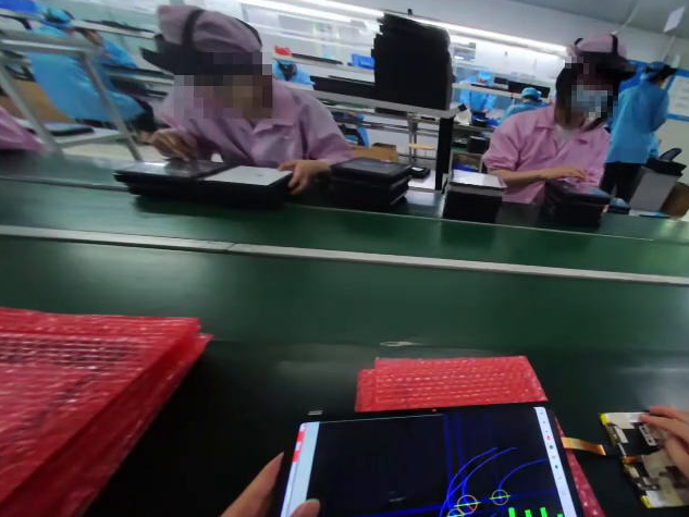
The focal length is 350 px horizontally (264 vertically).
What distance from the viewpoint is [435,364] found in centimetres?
39.7

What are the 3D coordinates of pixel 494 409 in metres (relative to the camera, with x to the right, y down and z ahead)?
(0.133, 0.193, 0.292)

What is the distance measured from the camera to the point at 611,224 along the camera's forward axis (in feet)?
10.427

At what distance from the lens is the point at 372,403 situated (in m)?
0.362

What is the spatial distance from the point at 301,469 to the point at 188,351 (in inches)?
8.90

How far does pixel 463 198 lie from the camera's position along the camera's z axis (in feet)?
3.371

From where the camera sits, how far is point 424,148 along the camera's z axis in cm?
420.0

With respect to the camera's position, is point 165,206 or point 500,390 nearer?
point 500,390

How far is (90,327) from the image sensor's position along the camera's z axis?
47.9cm

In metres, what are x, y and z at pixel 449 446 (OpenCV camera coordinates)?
(0.081, 0.220, 0.272)

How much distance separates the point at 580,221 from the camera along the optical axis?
97.9cm

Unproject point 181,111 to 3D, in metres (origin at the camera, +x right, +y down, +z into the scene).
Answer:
(-0.364, -0.476, 1.239)

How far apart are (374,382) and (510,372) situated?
160 mm

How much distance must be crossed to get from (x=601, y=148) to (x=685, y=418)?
1.445 m

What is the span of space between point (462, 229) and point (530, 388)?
772mm

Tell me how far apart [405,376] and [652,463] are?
303 mm

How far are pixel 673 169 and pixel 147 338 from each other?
16.905ft

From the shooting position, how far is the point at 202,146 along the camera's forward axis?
5.096 ft

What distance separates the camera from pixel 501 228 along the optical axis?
1.002m
